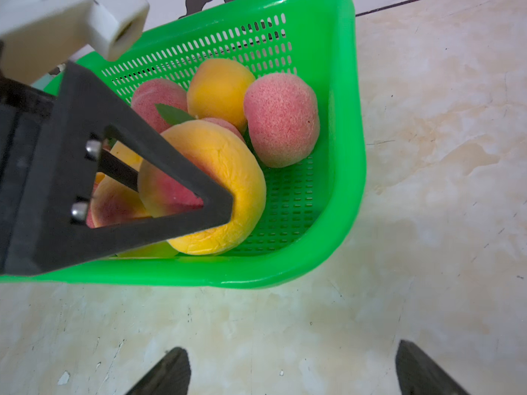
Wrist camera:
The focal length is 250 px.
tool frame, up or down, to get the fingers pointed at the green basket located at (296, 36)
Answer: up
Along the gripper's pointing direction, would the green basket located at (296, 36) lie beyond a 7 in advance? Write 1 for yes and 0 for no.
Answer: 1
